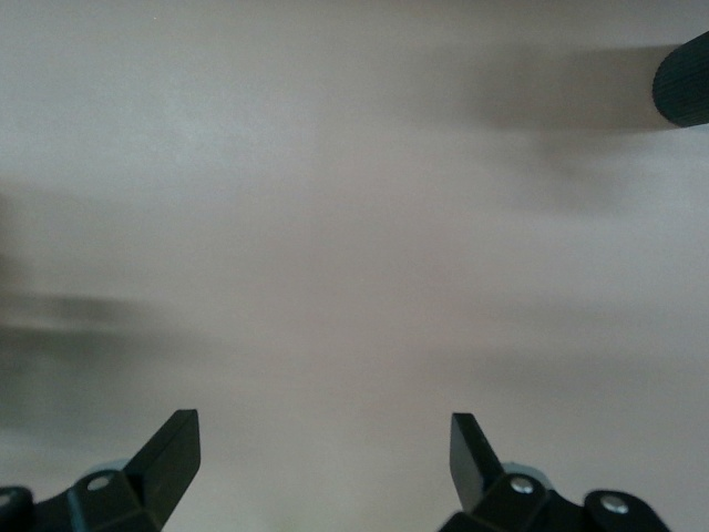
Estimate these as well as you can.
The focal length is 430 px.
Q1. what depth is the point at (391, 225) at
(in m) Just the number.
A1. 0.557

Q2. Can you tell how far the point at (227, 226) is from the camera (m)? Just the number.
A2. 0.571

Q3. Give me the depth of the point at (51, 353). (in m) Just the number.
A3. 0.618

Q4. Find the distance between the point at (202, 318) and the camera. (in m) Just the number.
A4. 0.594

